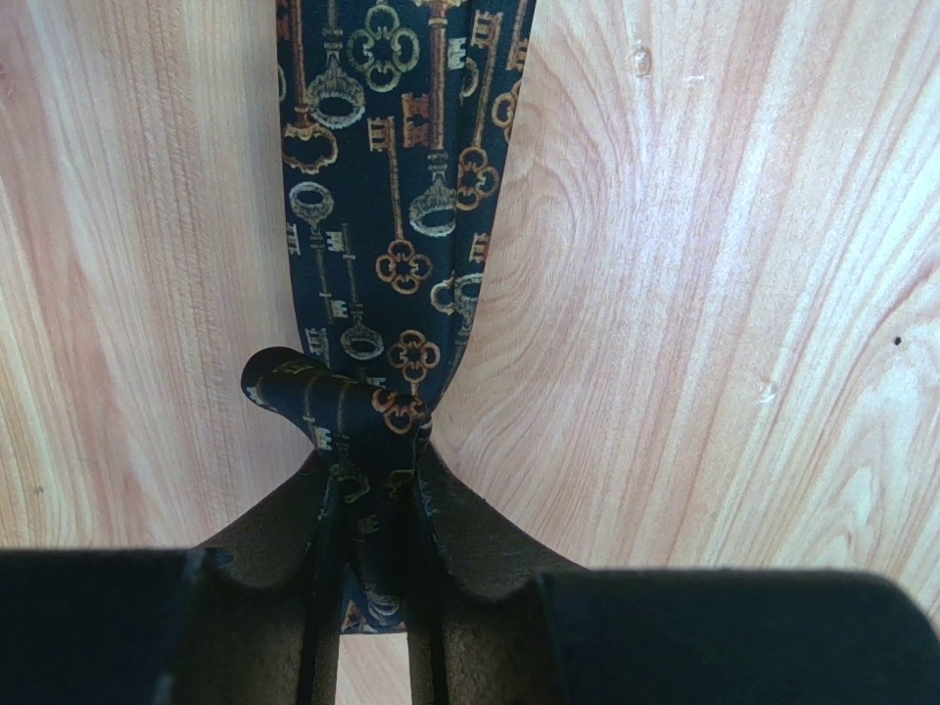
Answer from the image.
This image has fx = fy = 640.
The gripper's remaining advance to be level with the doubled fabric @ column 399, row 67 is 20 mm.
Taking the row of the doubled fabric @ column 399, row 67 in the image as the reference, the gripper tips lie below it.
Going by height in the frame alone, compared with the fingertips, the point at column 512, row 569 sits lower.
